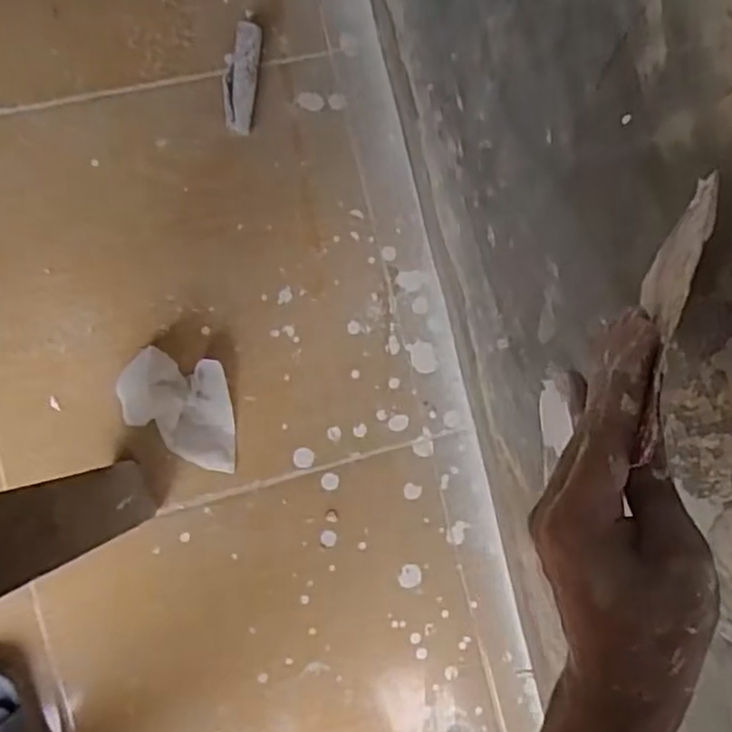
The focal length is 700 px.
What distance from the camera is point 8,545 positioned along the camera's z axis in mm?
412

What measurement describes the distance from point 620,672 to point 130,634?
21.23 inches

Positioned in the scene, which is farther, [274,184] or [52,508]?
[274,184]

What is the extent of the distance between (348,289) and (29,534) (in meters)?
0.38

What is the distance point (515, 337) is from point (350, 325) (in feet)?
0.66

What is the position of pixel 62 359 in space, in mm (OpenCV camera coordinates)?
(-288, -6, 670)

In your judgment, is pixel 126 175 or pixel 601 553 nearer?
pixel 601 553

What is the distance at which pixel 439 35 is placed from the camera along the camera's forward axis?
1.823 ft

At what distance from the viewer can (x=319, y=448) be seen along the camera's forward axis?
0.71 meters

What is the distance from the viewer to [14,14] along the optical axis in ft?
2.15

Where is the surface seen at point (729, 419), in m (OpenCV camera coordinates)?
(0.172, 0.026, 0.334)

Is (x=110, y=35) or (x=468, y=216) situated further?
(x=110, y=35)

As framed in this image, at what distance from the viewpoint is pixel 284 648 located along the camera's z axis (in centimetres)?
69.8

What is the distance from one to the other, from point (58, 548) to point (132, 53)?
471 mm

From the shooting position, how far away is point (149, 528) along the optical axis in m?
0.67

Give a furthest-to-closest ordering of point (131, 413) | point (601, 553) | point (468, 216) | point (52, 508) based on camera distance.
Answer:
1. point (131, 413)
2. point (468, 216)
3. point (52, 508)
4. point (601, 553)

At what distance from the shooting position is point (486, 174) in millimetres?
538

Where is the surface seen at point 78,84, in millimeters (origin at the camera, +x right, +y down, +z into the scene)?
(-274, -268, 670)

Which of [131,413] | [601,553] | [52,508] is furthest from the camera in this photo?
[131,413]

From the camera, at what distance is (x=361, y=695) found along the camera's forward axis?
0.71m

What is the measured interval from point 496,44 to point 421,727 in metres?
0.63

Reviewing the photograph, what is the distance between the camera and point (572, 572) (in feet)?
0.88

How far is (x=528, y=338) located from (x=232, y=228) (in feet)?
1.05
